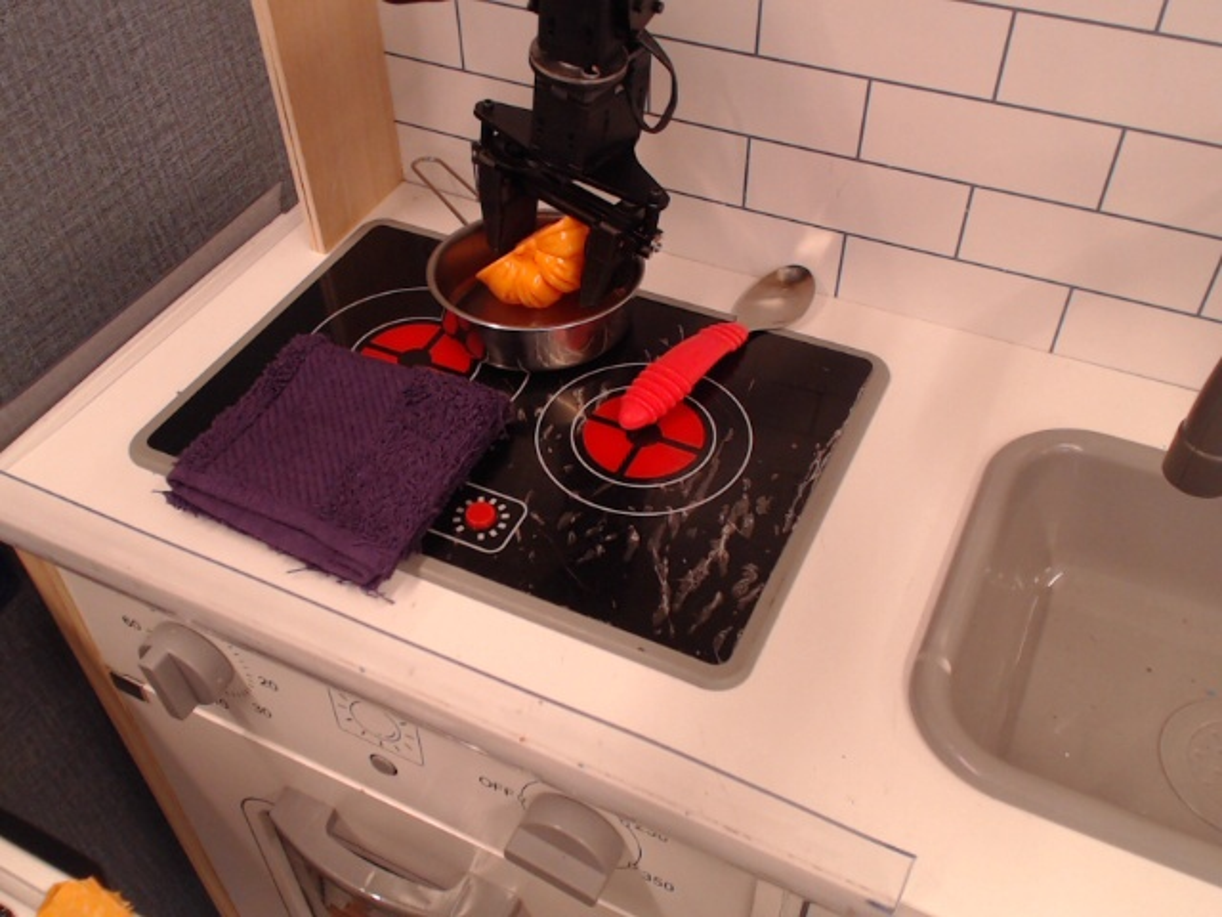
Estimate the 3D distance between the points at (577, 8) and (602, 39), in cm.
1.5
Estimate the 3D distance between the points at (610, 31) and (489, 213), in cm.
11.2
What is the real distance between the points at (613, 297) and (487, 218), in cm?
7.3
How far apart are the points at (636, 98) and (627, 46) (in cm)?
2.4
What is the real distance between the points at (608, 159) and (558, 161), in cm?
2.2
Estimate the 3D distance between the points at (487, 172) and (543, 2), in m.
0.09
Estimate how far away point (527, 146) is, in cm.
50.1
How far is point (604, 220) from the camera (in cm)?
49.9
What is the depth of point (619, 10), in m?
0.45
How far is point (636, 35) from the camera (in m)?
0.46
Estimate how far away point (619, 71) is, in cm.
46.4
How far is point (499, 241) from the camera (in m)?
0.55
